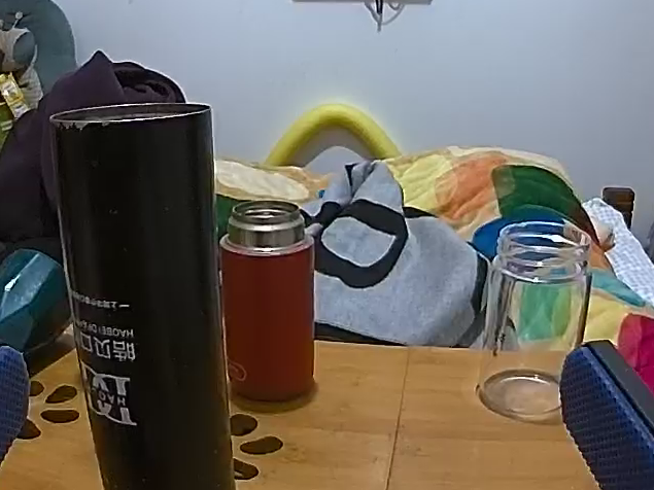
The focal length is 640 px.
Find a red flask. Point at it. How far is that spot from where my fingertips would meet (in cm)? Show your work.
Where the fingertips would meet: at (293, 346), depth ≈ 12.9 cm
Red flask: at (268, 301), depth ≈ 38.9 cm
Ahead = object depth − fingertip depth = 38.9 − 12.9 = 26.0 cm
Right of the fingertips ≈ -1.3 cm
Down from the fingertips ≈ 4.4 cm
Distance = √(ahead² + right² + down²) = √(26.0² + (-1.3)² + 4.4²) = 26.4 cm
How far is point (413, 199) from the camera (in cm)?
108.2
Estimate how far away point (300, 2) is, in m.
1.855
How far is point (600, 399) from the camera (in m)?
0.095
